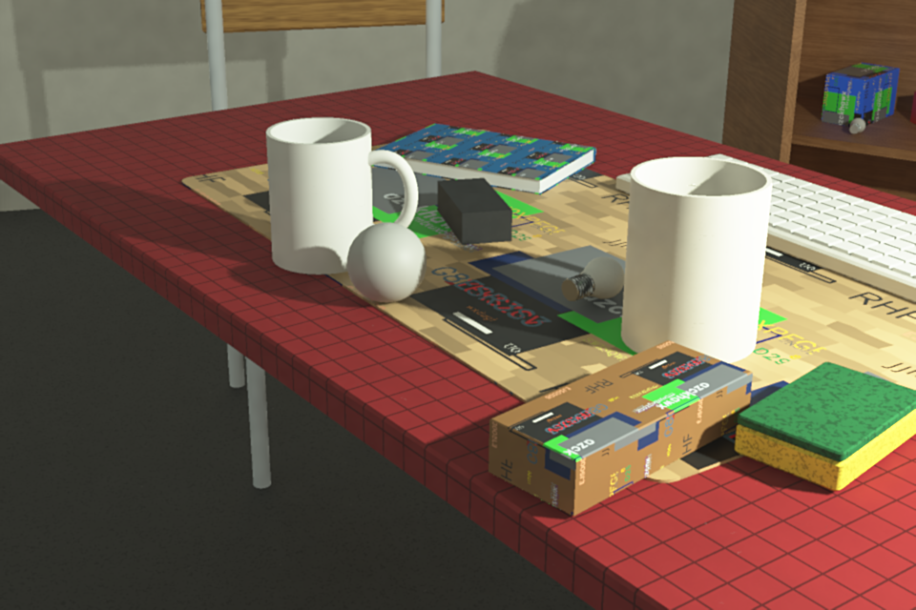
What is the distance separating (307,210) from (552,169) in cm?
30.7

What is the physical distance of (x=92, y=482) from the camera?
212.7 centimetres

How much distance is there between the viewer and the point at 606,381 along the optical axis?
29.22 inches

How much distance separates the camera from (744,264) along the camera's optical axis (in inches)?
32.35

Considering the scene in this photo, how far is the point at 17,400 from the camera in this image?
94.37 inches

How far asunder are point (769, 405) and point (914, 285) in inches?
10.34

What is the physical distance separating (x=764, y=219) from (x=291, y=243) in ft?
1.163

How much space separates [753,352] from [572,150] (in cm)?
44.0

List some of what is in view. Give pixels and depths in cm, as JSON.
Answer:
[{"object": "mug", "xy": [696, 255], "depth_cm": 81.2}]

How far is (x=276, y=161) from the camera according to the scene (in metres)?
0.966

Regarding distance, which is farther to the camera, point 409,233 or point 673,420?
point 409,233

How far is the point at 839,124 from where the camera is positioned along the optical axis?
82.72 inches

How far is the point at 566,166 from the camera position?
3.982ft

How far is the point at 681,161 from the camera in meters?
0.877

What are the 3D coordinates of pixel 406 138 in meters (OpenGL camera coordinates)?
(-0.050, 0.164, -1.288)

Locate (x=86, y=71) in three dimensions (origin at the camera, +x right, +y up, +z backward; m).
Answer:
(-0.942, 0.594, -3.322)

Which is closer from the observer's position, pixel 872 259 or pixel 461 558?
pixel 872 259

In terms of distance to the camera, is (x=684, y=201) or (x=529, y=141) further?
(x=529, y=141)
